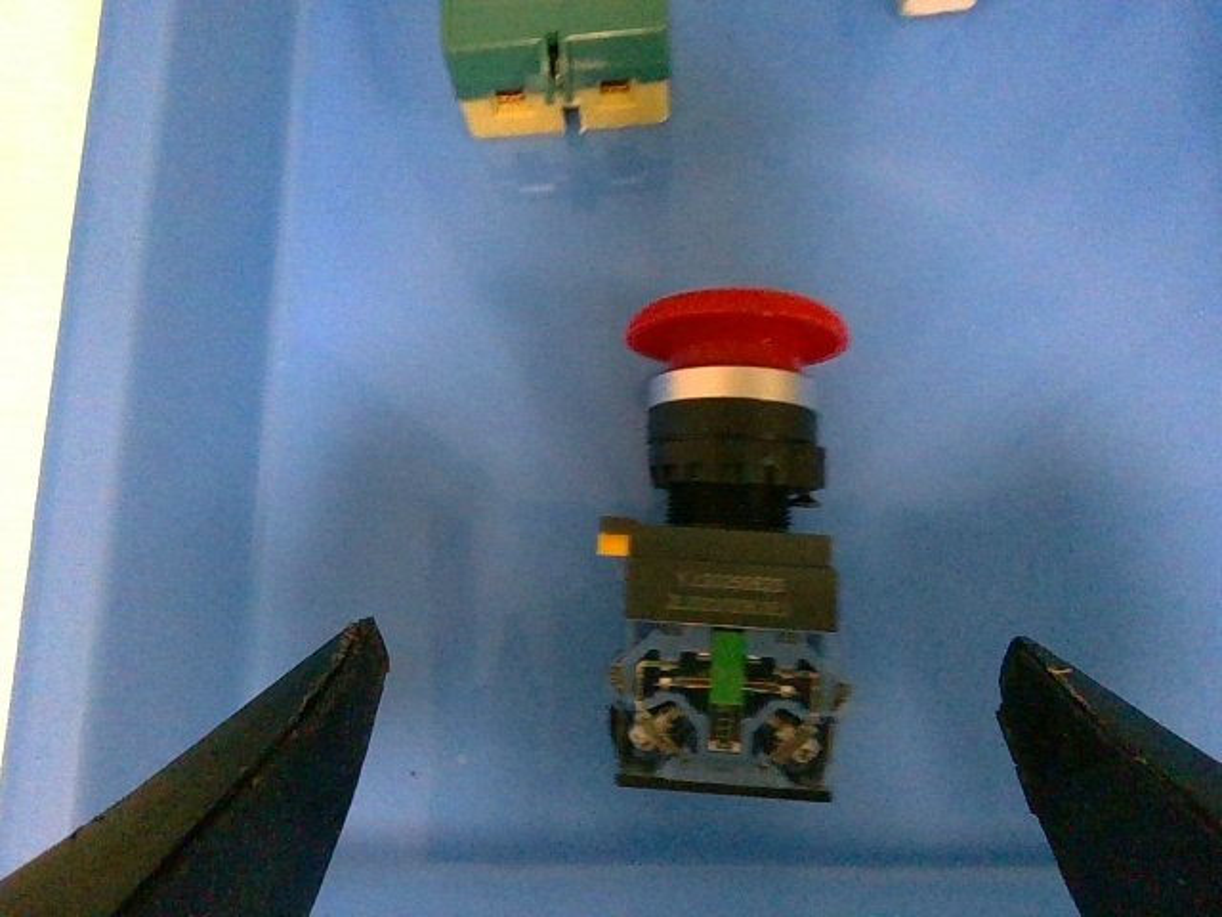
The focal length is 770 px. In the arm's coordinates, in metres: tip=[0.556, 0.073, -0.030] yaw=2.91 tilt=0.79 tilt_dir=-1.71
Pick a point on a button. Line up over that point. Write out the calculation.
Button: pixel (730, 554)
Where the gripper would land: (676, 634)
Gap right in the picture ≈ 0.008 m
Gap up in the picture ≈ 0.011 m
Picture right, in the arm's axes = (cos(yaw), sin(yaw)) = (cos(2.91), sin(2.91)) = (-0.973, 0.230)
Picture up, in the arm's axes = (-sin(yaw), cos(yaw)) = (-0.230, -0.973)
Move = gap right × picture right + gap up × picture up = 0.008 × (-0.973, 0.230) + 0.011 × (-0.230, -0.973) = (-0.010, -0.009) m
New position = tip + move = (0.556, 0.073) + (-0.010, -0.009) = (0.546, 0.064) m
Length of the move = √((-0.010)² + (-0.009)²) = 0.013 m
Lined up already (within 0.02 m)? 0.013 < 0.02, so yes
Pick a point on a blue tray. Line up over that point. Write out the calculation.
Blue tray: pixel (231, 480)
Where the gripper would land: (676, 634)
Gap right in the picture ≈ -0.087 m
Gap up in the picture ≈ 0.029 m
Picture right, in the arm's axes = (cos(yaw), sin(yaw)) = (cos(2.91), sin(2.91)) = (-0.973, 0.230)
Picture up, in the arm's axes = (-sin(yaw), cos(yaw)) = (-0.230, -0.973)
Move = gap right × picture right + gap up × picture up = -0.087 × (-0.973, 0.230) + 0.029 × (-0.230, -0.973) = (0.078, -0.048) m
New position = tip + move = (0.556, 0.073) + (0.078, -0.048) = (0.634, 0.025) m
Length of the move = √(0.078² + (-0.048)²) = 0.092 m
Lined up already (within 0.02 m)? 0.092 ≥ 0.02, so no
